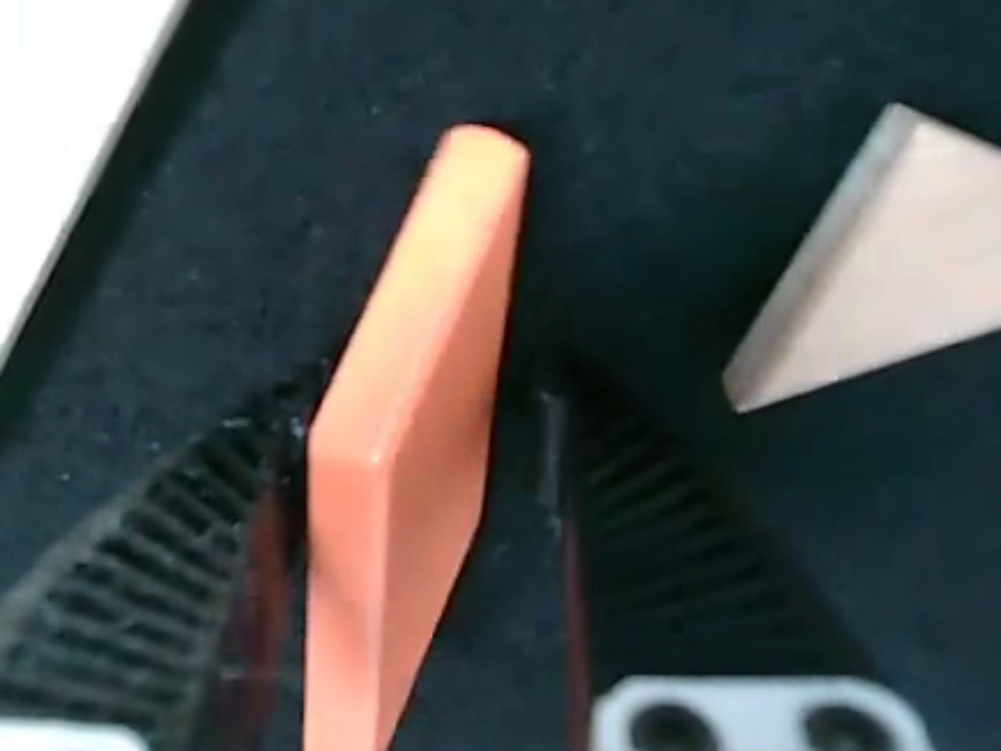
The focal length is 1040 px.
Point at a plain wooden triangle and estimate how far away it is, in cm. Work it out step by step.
Position in the image: (946, 240)
Endpoints: (884, 114), (958, 342)
Apparent size = sqrt((958 - 884)**2 + (342 - 114)**2) = 240 px
Actual size ~ 2.5 cm
Distance from the camera = focal length * actual size / apparent size = 1040 * 2.5 / 240 = 10.8 cm
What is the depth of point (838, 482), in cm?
12.5
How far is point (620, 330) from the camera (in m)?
0.117
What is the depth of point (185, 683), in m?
0.082
